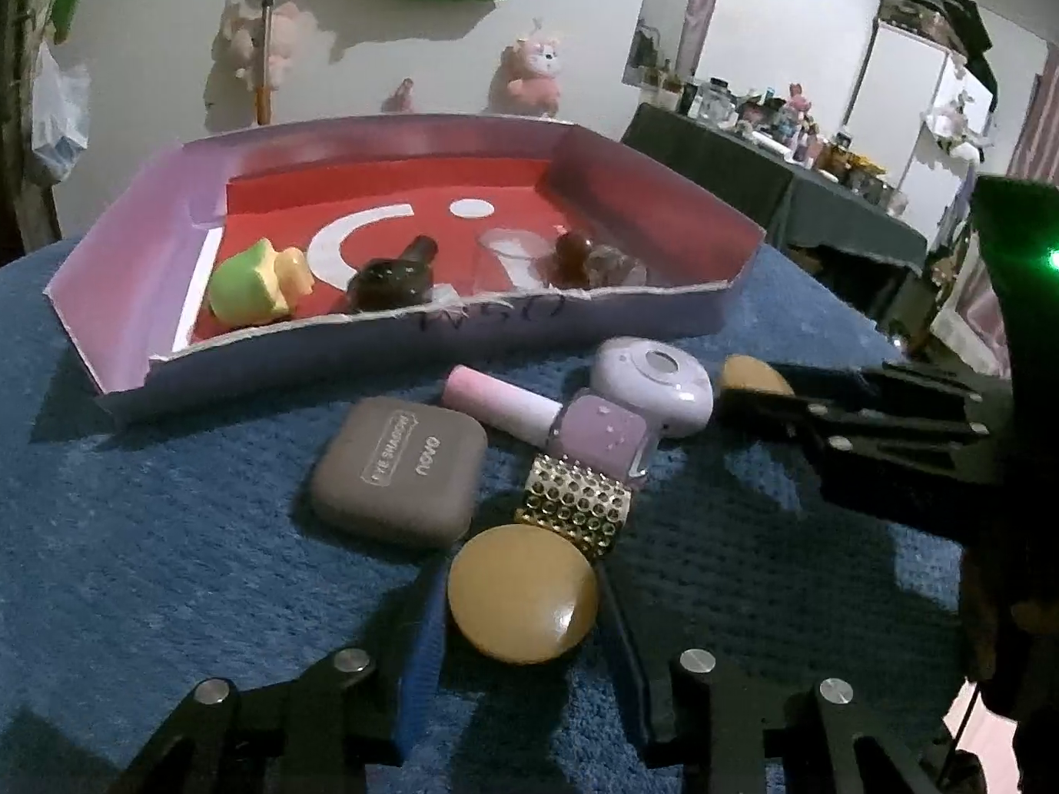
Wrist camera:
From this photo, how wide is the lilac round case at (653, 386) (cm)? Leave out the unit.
5.2
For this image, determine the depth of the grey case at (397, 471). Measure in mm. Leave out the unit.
133
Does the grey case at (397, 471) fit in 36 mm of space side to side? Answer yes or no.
No
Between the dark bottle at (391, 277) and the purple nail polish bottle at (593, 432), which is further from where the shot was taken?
dark bottle
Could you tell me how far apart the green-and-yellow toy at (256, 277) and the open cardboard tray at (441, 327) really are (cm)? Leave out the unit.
8.5
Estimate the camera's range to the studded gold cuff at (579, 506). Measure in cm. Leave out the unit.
13.0
